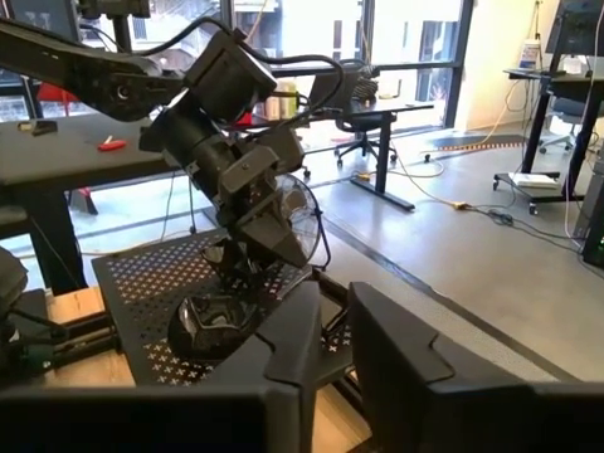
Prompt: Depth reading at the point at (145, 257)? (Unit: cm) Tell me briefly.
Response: Around 51.3 cm.

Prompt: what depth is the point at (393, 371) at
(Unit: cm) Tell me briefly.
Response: Roughly 7.2 cm from the viewpoint.

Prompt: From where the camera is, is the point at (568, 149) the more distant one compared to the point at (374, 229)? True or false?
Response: True.

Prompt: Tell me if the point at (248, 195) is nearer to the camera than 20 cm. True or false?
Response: False.

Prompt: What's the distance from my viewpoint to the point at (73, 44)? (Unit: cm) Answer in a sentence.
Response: I'd estimate 37.1 cm.

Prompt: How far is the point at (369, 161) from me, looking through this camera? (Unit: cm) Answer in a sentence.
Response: I'd estimate 411.8 cm.

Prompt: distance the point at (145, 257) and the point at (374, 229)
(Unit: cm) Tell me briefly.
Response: Roughly 245.3 cm.

